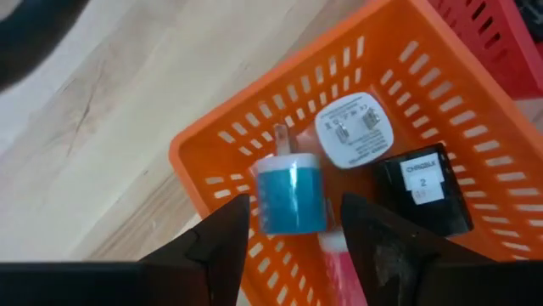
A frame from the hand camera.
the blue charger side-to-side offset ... left: 0.2 centimetres
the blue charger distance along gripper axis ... 1.6 centimetres
